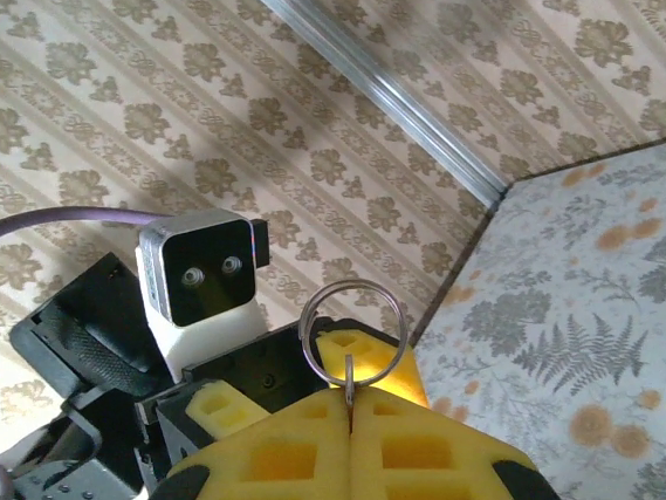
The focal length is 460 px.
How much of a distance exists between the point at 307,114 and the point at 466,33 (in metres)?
0.299

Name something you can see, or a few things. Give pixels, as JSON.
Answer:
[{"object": "key", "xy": [349, 376]}]

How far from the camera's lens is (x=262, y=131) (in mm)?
784

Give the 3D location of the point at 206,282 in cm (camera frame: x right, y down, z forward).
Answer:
(-5.3, 1.4, 19.4)

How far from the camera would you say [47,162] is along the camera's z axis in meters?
0.683

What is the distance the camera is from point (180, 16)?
75.1 centimetres

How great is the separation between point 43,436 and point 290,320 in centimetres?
48.7

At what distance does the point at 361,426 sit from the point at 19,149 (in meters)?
0.780

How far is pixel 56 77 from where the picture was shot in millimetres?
692

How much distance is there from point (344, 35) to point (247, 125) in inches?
9.45

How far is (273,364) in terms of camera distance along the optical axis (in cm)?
21.0

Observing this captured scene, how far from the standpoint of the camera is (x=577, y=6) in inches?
20.21

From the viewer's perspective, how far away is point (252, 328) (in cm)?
21.8

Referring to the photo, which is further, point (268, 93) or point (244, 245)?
point (268, 93)

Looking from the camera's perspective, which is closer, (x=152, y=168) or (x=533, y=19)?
(x=533, y=19)

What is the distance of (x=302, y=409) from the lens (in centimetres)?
8.2

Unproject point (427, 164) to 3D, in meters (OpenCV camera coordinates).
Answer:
(0.184, -0.166, 0.881)

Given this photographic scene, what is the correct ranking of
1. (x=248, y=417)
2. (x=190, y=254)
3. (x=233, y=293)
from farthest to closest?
1. (x=233, y=293)
2. (x=190, y=254)
3. (x=248, y=417)
